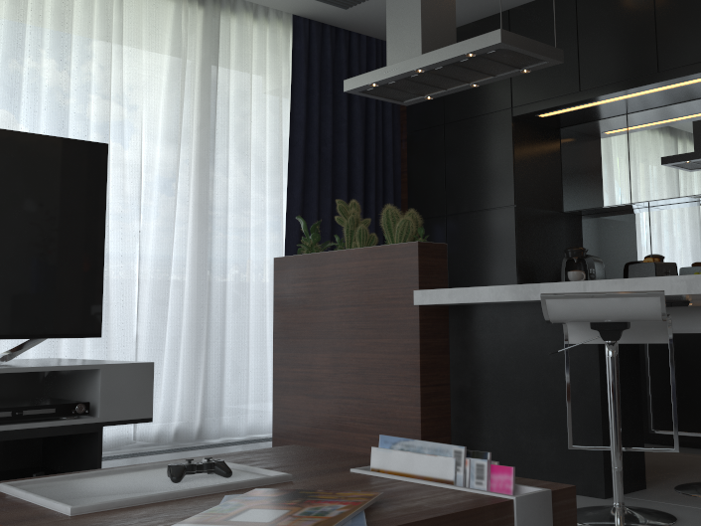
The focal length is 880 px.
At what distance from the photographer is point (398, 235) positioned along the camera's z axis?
3.79m

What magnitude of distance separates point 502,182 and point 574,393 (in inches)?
89.0

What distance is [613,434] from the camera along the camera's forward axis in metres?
2.83

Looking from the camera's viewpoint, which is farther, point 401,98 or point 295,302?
point 401,98

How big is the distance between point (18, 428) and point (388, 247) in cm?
164

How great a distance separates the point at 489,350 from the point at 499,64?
1333mm

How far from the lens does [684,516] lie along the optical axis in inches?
111

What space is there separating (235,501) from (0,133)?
2.08m

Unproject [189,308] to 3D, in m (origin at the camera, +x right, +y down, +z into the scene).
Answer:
(-0.89, 0.25, 4.97)

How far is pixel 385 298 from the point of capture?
3.78m

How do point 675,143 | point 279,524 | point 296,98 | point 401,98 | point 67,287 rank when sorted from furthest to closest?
1. point 296,98
2. point 675,143
3. point 401,98
4. point 67,287
5. point 279,524

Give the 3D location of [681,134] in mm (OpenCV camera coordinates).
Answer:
(1893, -729, 4876)

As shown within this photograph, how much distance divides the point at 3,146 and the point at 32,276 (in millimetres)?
449

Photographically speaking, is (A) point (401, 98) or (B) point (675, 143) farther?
(B) point (675, 143)

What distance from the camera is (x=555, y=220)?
5.44 metres

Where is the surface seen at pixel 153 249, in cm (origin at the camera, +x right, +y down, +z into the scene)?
(-107, -8, 486)

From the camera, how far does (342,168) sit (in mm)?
5608

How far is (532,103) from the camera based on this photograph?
5114 mm

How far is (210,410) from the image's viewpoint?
499 cm

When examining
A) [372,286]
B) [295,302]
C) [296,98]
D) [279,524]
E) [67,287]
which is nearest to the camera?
[279,524]

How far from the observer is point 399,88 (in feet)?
14.4

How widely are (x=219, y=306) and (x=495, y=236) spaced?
1690 millimetres

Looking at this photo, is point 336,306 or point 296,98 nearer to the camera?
point 336,306
